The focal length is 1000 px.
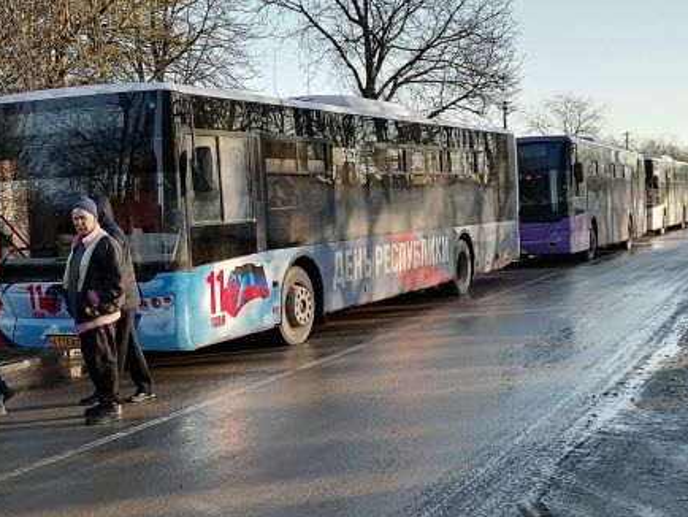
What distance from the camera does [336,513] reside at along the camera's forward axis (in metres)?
5.49

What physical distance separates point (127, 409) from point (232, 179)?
3.16 metres

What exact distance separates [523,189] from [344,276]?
40.2ft

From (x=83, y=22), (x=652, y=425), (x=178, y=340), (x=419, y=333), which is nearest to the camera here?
(x=652, y=425)

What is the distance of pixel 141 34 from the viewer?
19754mm

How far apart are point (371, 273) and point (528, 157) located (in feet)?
37.6

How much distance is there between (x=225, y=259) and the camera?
1068 centimetres

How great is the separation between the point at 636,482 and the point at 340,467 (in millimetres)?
1838

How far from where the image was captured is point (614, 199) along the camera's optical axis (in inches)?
1162

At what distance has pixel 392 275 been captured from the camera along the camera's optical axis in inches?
594

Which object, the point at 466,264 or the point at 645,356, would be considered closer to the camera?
the point at 645,356

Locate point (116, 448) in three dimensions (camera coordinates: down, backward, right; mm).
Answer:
(1383, -7241, -1661)

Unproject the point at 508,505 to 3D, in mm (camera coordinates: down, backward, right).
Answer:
(1357, -5489, 902)

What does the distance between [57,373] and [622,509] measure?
7111 mm

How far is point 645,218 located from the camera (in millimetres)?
36289

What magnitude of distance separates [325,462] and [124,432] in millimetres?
1978

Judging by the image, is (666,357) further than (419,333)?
No

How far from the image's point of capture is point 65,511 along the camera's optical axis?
18.7 ft

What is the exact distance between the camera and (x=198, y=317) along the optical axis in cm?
1011

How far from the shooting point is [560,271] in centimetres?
2276

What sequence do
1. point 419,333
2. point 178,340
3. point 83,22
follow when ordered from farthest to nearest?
point 83,22, point 419,333, point 178,340

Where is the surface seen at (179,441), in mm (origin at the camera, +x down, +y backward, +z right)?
(1359, -7371, -1218)

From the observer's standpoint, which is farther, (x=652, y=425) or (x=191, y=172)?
(x=191, y=172)
